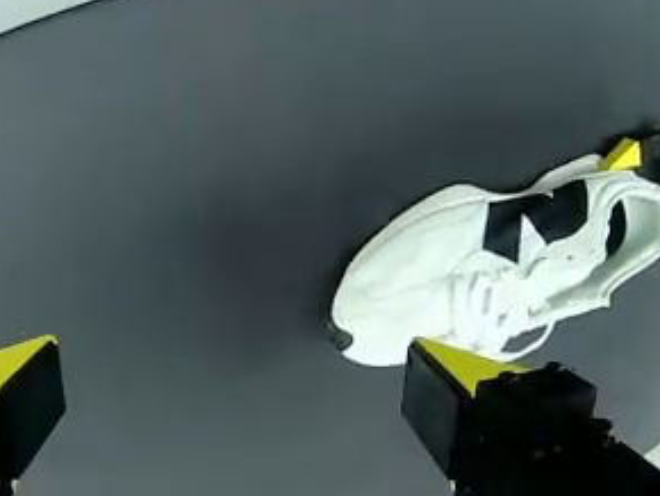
Input: Tell me the distance from the camera to the spot at <356, 463>.
Output: about 41.3 cm
Input: Quick one: depth of the spot at <119, 233>?
Output: about 31.7 cm
Input: What distance is the spot at <426, 265> from the camera at?
Output: about 31.6 cm
Input: Depth reading at the spot at <583, 303>?
Output: about 32.4 cm
Input: Distance from the spot at <356, 463> to the spot at <583, 303>?
Output: about 23.7 cm
